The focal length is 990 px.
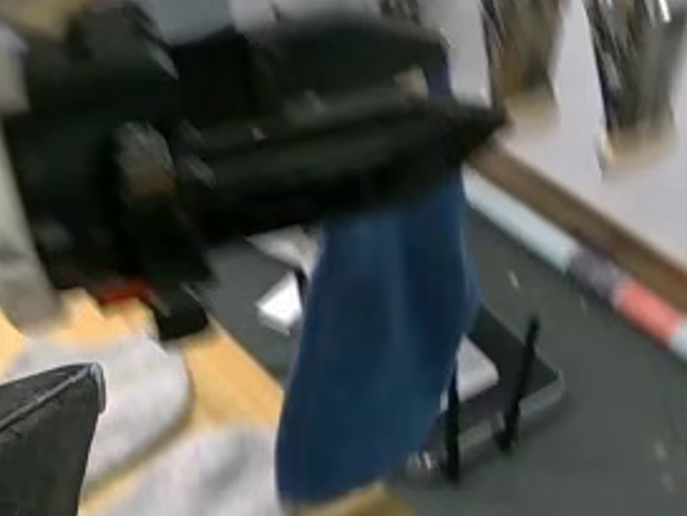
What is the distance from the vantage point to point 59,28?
195 mm

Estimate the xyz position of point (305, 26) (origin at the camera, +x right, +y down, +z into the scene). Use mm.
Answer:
(-9, -54, 233)

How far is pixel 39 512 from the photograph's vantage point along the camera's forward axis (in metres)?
0.09

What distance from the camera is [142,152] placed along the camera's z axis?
7.74 inches

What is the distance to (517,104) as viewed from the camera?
25.0cm

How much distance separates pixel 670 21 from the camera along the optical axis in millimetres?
215

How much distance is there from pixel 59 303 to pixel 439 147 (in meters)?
0.09

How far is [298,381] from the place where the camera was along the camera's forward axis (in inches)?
12.16

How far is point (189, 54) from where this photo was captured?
222 mm

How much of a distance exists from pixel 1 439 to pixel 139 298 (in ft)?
0.45

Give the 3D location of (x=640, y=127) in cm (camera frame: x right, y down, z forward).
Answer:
(7.1, -3.1, 23.3)

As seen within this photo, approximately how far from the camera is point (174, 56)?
0.715 feet

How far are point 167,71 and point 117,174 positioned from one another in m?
0.02

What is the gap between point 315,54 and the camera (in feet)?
0.77

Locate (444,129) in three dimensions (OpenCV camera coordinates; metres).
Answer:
(0.022, -0.028, 0.215)
